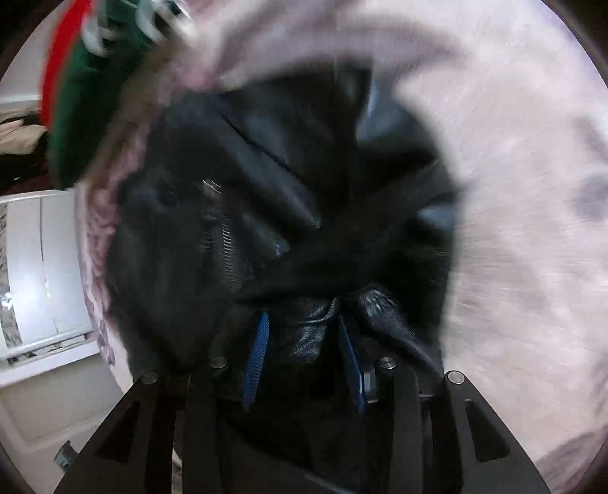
pixel [462, 338] depth value: 96 millimetres
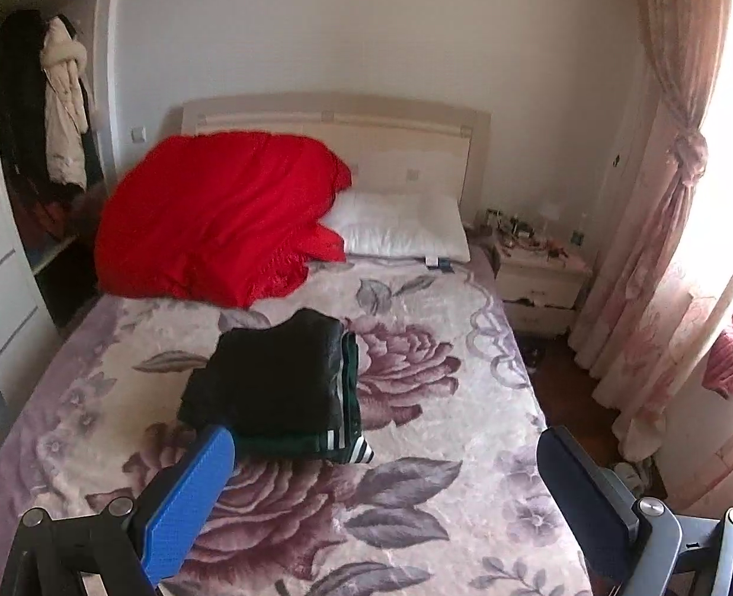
pixel [170, 523] depth value: 73 millimetres
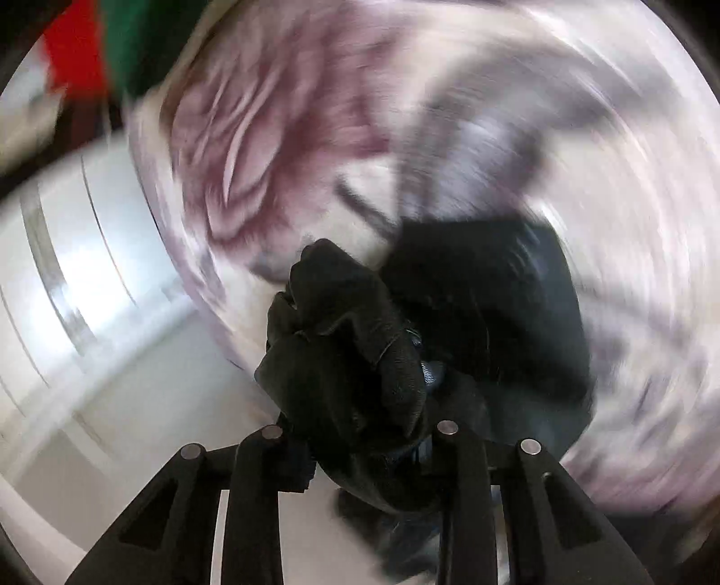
pixel [134, 194] depth value: 1028 millimetres
